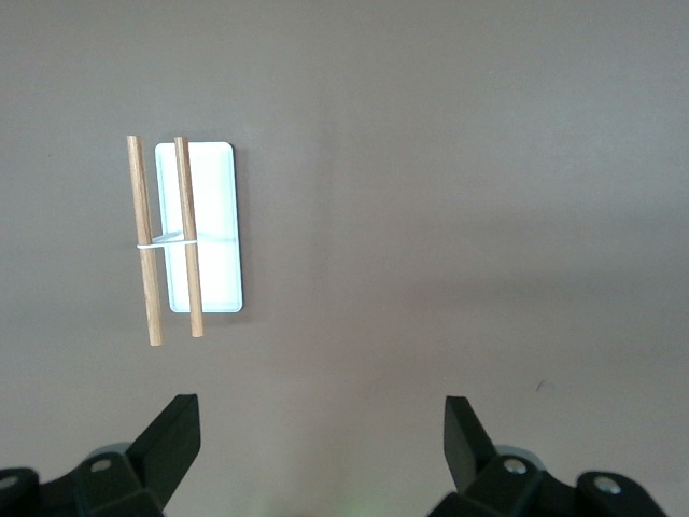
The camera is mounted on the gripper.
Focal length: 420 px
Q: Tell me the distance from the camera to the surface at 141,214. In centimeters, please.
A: 45.8 cm.
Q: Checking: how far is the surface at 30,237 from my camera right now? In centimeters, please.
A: 60.0 cm.
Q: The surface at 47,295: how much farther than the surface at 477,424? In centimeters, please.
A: 48.8 cm.
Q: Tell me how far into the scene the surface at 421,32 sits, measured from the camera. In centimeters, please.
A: 53.9 cm.
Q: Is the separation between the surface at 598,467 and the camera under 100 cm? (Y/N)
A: Y.
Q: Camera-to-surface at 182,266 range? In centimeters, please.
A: 59.8 cm.
